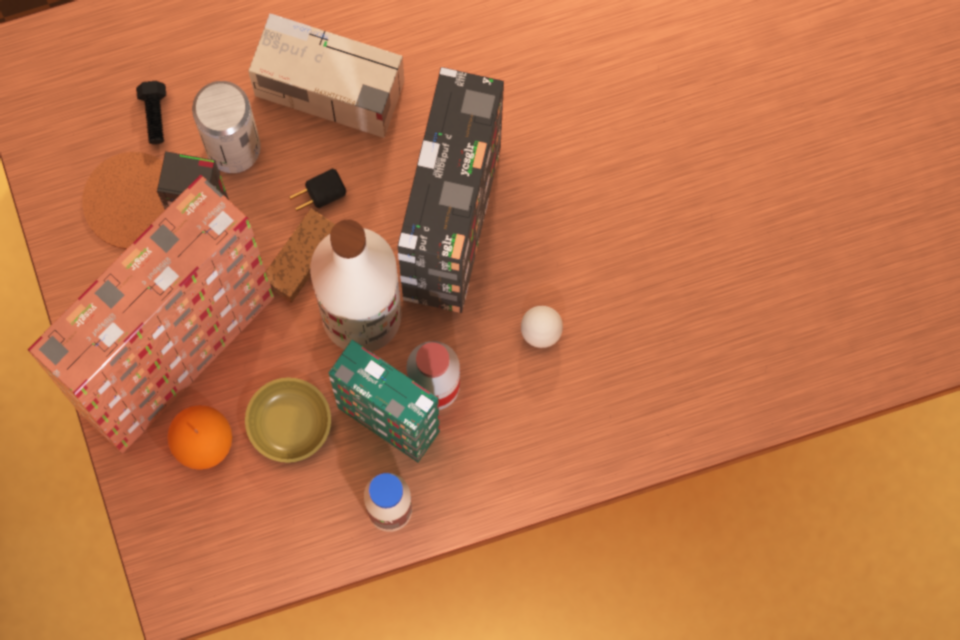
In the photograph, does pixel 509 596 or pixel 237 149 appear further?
pixel 509 596

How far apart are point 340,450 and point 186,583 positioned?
19.0cm

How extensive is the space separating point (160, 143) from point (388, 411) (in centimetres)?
40.8

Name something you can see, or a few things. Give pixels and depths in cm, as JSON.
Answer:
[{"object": "bottle", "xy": [388, 502], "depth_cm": 227.5}, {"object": "bowl", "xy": [288, 420], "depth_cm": 240.8}]

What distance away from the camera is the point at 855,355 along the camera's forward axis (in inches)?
95.65

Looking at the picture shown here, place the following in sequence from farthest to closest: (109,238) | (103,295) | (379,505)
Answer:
(109,238) > (379,505) > (103,295)

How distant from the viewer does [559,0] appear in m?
2.50

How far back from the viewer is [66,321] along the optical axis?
2.12 m

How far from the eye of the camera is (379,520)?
7.630 ft

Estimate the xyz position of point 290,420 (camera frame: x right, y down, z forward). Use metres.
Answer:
(-0.179, 0.095, 2.408)

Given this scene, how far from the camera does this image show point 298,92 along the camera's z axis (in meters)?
2.42

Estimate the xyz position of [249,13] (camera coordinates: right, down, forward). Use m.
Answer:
(-0.226, -0.300, 2.499)

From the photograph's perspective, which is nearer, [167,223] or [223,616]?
[167,223]

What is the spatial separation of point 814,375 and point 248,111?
1.933 ft

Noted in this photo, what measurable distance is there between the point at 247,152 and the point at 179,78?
0.13m

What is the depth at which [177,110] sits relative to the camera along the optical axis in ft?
8.13

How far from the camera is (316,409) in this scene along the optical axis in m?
2.41

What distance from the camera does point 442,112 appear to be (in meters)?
2.26
